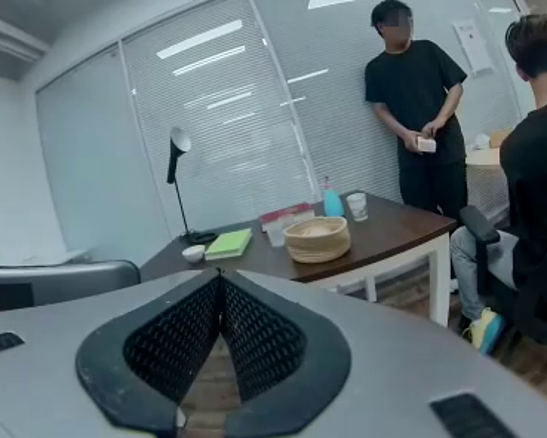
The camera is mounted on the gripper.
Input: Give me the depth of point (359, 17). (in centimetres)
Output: 120.9 cm
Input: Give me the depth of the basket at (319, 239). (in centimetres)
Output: 63.9 cm
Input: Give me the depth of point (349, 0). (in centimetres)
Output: 117.3 cm
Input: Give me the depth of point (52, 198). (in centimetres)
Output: 139.0 cm
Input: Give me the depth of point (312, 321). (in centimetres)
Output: 8.0 cm
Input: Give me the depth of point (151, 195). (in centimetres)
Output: 144.2 cm
